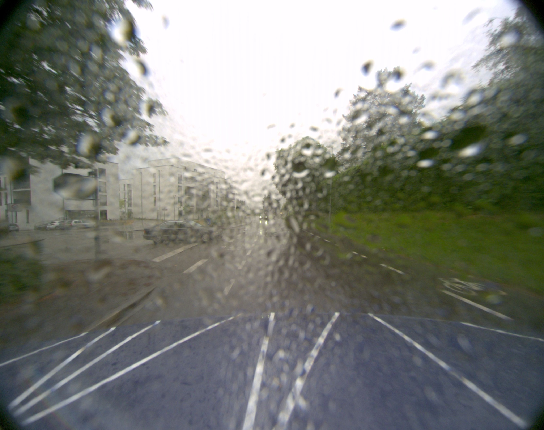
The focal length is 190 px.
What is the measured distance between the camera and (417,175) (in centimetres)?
1025

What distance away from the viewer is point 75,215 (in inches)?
1505

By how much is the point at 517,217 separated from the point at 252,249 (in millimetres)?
9877

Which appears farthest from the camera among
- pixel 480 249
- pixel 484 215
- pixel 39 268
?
pixel 484 215

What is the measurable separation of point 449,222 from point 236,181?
7009cm

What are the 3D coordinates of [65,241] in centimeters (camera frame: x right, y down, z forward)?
(-1644, 190, 1511)

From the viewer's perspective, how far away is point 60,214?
1424 inches

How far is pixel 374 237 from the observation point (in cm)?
1014

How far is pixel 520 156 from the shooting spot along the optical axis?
6328 mm

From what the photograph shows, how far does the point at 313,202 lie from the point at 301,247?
20029mm

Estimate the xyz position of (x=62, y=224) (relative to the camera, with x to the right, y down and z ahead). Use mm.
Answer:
(-32226, 1175, 29157)

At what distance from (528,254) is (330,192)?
1909cm

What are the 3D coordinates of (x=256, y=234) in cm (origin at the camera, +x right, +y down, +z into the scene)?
(-135, 148, 1603)

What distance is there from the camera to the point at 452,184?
935cm

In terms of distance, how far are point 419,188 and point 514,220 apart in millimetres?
4135

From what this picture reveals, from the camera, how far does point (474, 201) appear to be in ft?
24.7

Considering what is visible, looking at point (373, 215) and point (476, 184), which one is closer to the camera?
point (476, 184)

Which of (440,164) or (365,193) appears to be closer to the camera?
(440,164)

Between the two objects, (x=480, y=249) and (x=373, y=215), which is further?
(x=373, y=215)

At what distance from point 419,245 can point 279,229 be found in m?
14.8

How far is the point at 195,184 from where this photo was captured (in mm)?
54104

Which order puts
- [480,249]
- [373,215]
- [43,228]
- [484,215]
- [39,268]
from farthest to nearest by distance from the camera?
[43,228], [373,215], [484,215], [480,249], [39,268]

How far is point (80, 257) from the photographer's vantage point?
923cm
